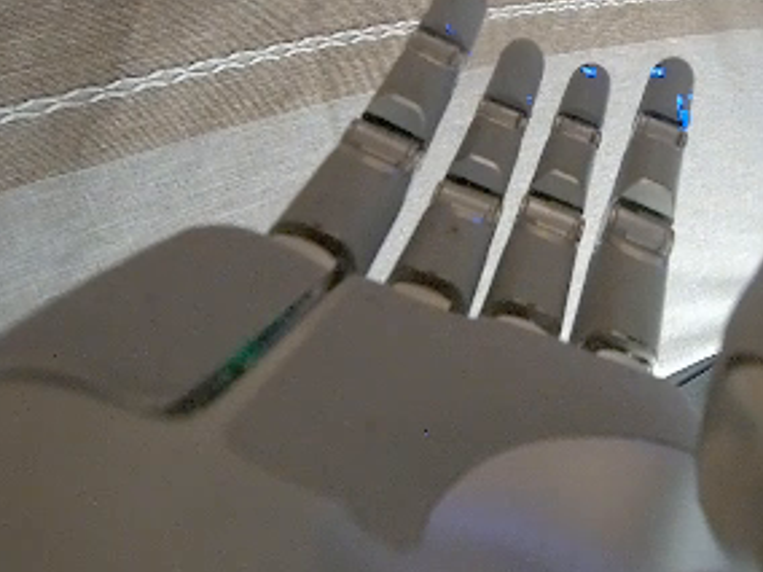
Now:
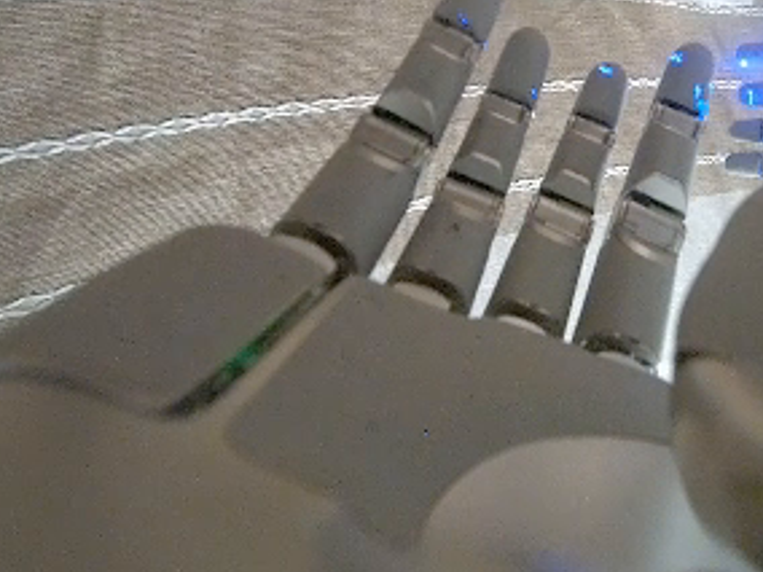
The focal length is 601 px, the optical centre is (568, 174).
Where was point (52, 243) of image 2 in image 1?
[139, 28]
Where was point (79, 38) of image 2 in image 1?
out of view
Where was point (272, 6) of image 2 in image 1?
out of view
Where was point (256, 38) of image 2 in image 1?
out of view
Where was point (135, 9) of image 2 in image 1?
out of view
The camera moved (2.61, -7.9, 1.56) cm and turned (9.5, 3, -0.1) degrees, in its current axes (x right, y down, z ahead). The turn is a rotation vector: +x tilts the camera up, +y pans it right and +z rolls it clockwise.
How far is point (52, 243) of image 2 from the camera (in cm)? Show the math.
Same point in image 1: (139, 28)
Lens distortion: small, but non-square pixels can throw off triangulation
Estimated depth ≈ 46.9 cm
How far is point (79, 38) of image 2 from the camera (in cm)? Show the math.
Same point in image 1: out of view, so can't triangulate
Estimated depth ≈ 46.2 cm
